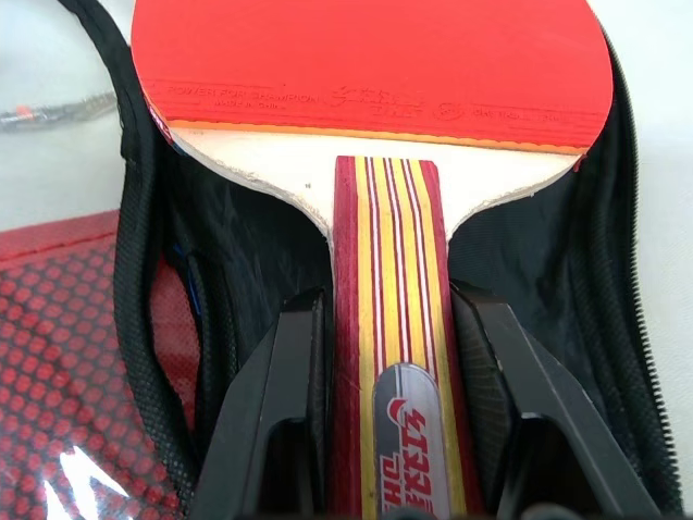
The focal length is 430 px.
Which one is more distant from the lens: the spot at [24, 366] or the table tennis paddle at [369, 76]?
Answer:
The table tennis paddle at [369, 76].
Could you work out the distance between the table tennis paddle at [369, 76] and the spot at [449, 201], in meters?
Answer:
0.04 meters.
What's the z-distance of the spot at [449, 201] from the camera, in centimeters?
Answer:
11 centimeters.
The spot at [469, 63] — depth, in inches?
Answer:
5 inches.
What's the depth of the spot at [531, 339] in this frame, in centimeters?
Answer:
7 centimeters.
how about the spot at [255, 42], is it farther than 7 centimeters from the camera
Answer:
Yes.
